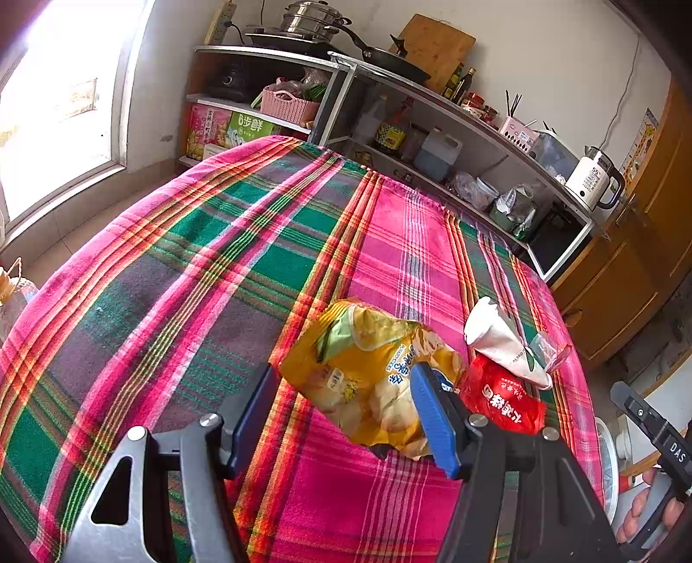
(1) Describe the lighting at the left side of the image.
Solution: bright, overexposed daylight from a window
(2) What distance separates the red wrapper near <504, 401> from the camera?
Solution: about 6.6 inches
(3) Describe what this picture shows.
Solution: A gripper reaches over a table with a colourful plaid cloth and some crumpled packaging on it, with kitchen shelves and a wooden door behind.
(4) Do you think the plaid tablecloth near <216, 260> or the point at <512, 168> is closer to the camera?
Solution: the plaid tablecloth near <216, 260>
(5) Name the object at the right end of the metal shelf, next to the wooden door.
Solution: an electric kettle
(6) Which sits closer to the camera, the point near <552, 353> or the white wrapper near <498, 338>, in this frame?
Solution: the white wrapper
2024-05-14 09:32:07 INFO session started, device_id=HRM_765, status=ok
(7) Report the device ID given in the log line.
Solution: The device ID is HRM_765.
